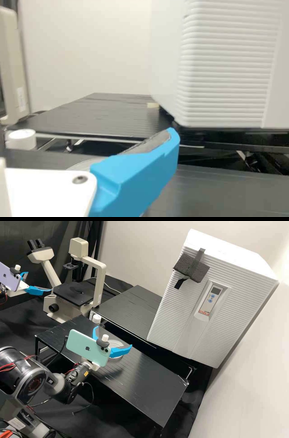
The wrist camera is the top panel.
* **camera-to-point [125, 22] distance:** 35.0 in
* **range to the dish @ [82, 164]:** 10.7 in
* **depth of point [183, 66]:** 11.9 in
* **point [230, 74] ↔ point [66, 130] distance:** 12.5 in
* **point-to-point distance the dish @ [82, 164]–point [125, 22]:** 30.0 in
